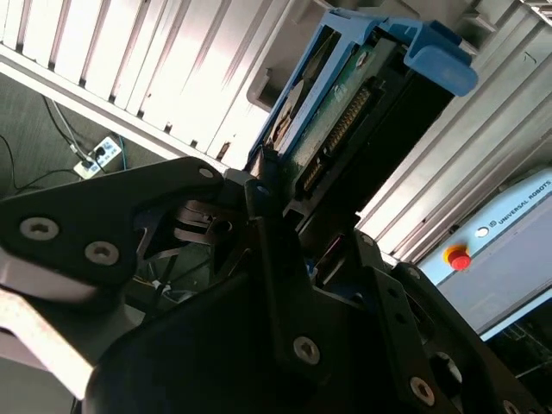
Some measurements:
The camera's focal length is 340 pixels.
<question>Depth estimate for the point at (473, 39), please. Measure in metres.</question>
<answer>0.373</answer>
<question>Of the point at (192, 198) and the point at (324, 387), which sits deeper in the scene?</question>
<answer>point at (192, 198)</answer>
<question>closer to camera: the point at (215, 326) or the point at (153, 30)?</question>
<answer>point at (215, 326)</answer>
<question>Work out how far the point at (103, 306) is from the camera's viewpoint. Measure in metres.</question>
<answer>0.066</answer>
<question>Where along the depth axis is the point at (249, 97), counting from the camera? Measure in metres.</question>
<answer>0.438</answer>
